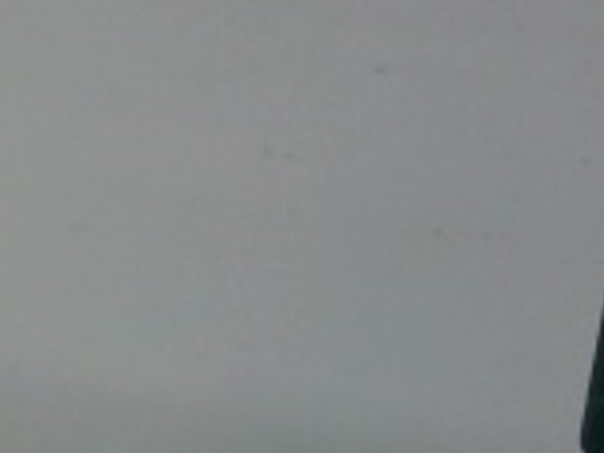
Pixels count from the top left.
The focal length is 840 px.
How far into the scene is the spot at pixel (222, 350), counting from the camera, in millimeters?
200mm
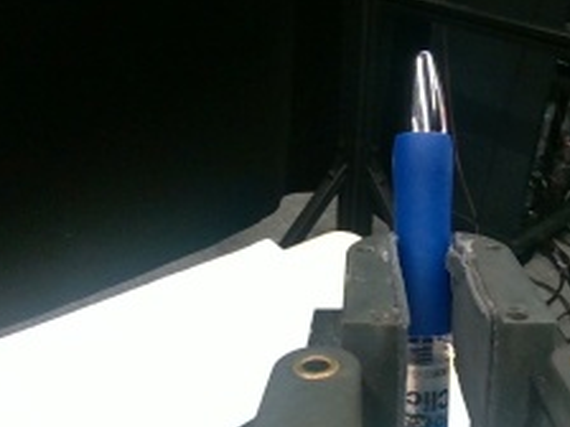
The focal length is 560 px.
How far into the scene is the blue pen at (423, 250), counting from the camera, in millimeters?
102mm
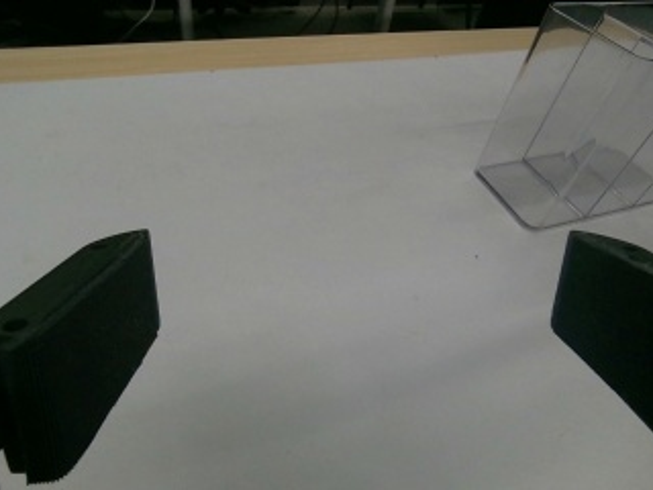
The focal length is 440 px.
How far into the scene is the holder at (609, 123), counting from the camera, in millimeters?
201mm
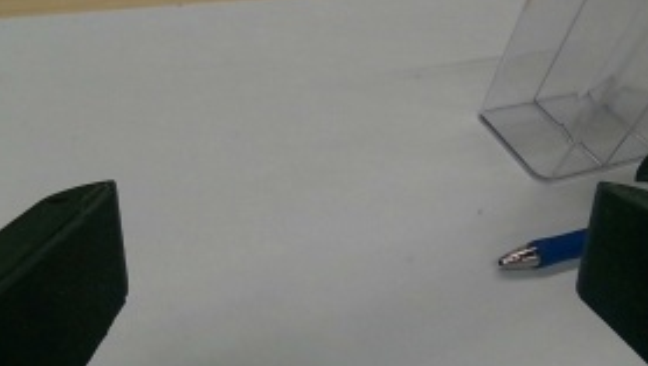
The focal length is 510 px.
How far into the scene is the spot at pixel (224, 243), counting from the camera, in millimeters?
206mm
